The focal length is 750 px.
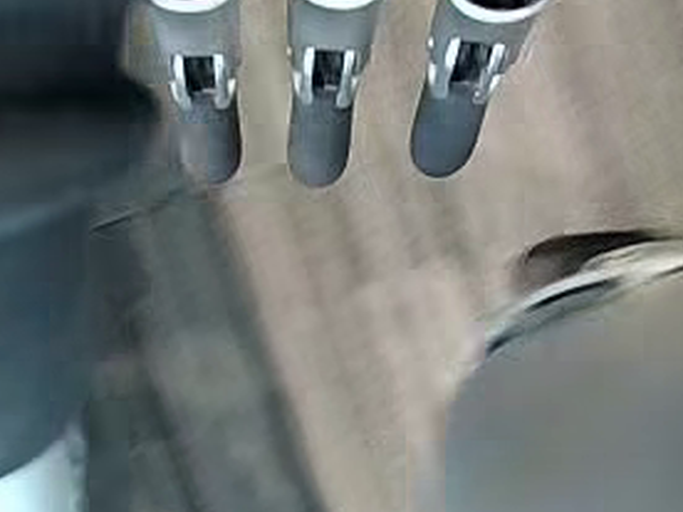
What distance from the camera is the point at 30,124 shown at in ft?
0.183

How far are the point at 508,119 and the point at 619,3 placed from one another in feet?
0.334

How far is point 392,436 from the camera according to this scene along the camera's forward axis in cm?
64.9

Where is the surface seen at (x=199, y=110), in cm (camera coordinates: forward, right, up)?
(14.4, -2.7, 2.7)

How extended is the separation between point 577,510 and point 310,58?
0.312ft

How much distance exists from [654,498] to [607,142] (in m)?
0.490

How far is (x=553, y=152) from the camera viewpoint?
583mm

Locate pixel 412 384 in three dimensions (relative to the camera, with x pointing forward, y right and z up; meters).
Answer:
(0.637, 0.060, -0.110)

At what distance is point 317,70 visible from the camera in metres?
0.152

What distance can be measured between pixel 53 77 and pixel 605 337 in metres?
0.125

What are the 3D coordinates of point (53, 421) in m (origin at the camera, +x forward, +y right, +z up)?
(0.070, -0.028, -0.016)

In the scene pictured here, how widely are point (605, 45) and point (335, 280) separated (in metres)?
0.265

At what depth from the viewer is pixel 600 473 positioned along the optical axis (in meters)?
0.127

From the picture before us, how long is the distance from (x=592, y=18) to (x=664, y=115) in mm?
84

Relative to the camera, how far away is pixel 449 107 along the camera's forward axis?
0.152 metres

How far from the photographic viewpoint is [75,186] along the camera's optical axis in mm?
60

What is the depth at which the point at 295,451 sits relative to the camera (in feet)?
2.239

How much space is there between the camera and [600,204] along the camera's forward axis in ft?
1.888
